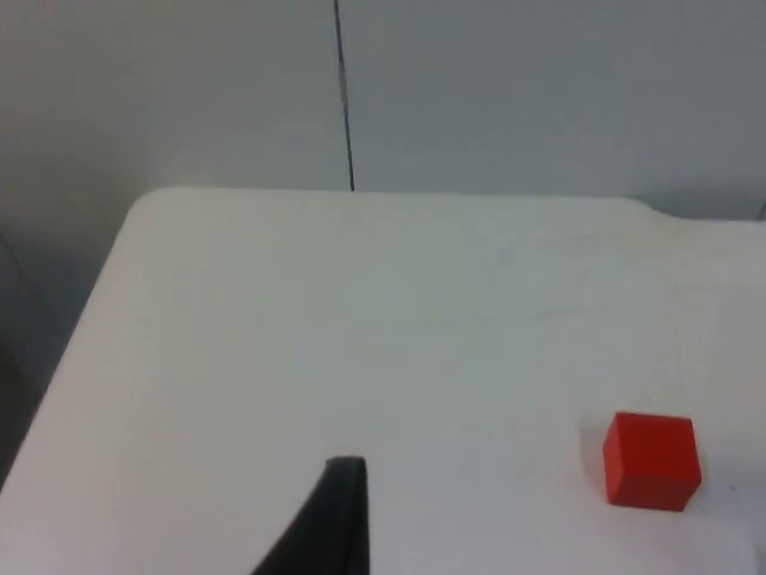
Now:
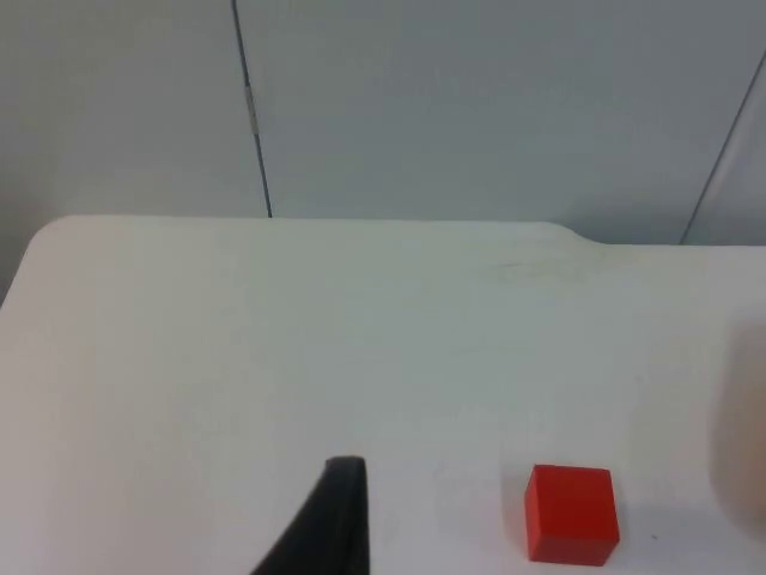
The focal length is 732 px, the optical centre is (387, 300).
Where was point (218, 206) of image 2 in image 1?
[303, 180]
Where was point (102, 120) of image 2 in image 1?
[202, 95]
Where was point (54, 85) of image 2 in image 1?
[161, 62]
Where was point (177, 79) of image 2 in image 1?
[274, 55]
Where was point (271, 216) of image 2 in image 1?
[353, 189]
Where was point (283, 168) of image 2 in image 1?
[366, 142]
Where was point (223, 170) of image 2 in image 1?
[310, 144]
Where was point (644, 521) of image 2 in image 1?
[722, 473]
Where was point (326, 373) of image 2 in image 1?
[408, 332]
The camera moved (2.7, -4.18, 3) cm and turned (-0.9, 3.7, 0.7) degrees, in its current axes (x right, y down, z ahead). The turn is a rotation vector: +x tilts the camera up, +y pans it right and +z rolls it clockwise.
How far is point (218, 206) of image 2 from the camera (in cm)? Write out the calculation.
In image 1: (303, 180)
Lens distortion: small
Corrected for the turn = (303, 180) rotated by (0.9, -3.7, -0.7) degrees = (253, 168)
Disparity in y = 168 - 206 = -38 px
Pixels from centre = 168 - 300 = -132 px
Depth = (focal length * move down - pixels from centre * move ahead) / disparity = (732 * (-4.18) - (-132) * 3) / (-38) = (-3059.76 - (-396)) / (-38) = -2663.76 / (-38) = 70.1 cm
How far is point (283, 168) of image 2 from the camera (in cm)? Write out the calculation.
In image 1: (366, 142)
Lens distortion: small
Corrected for the turn = (366, 142) rotated by (0.9, -3.7, -0.7) degrees = (316, 130)
Disparity in y = 130 - 168 = -38 px
Pixels from centre = 130 - 300 = -170 px
Depth = (focal length * move down - pixels from centre * move ahead) / disparity = (732 * (-4.18) - (-170) * 3) / (-38) = (-3059.76 - (-510)) / (-38) = -2549.76 / (-38) = 67.1 cm
